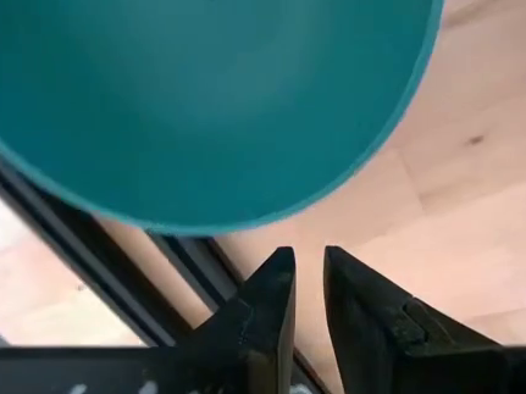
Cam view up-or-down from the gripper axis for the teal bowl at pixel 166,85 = up
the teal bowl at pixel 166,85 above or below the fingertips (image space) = above
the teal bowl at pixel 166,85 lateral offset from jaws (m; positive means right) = -0.060
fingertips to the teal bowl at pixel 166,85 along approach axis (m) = 0.083
